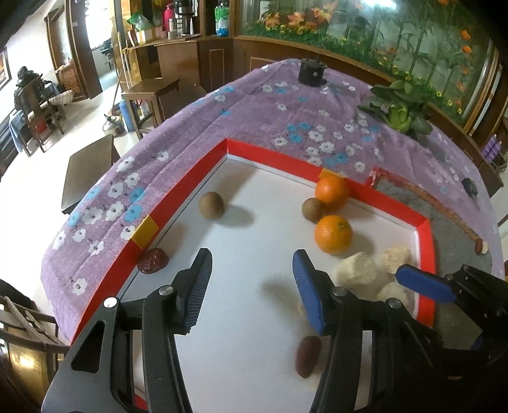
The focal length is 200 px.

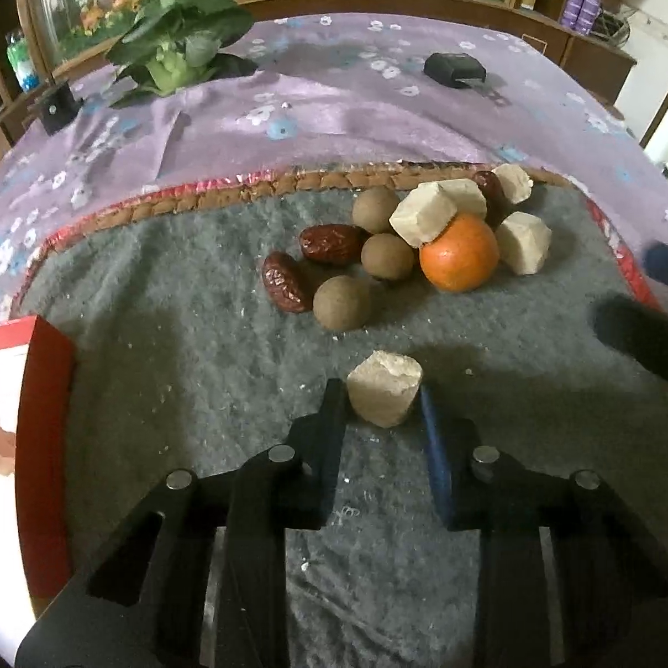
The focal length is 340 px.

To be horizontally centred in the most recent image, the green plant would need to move right.
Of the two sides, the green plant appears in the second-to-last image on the right.
